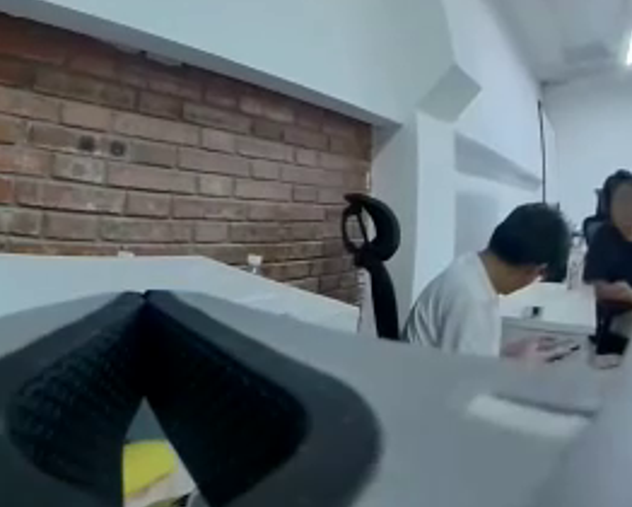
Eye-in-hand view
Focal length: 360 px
So how far away from us is pixel (107, 56) in this picture, in feet? Reply in plain English. Answer: It's 1.9 feet away.
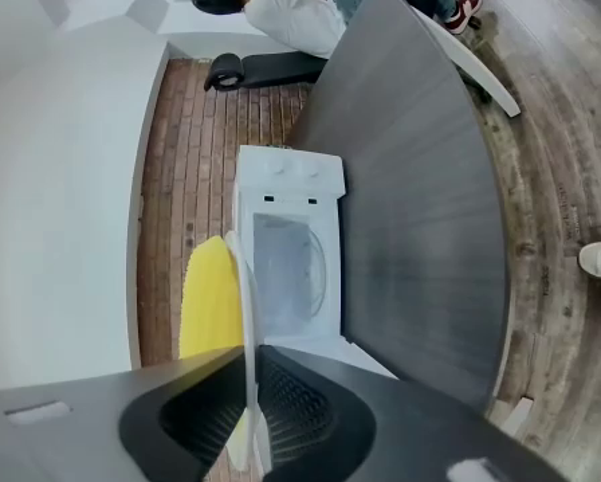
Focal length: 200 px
So how far away from us is pixel (346, 137) in this picture, in feet? Reply in plain English. Answer: It's 1.6 feet away.
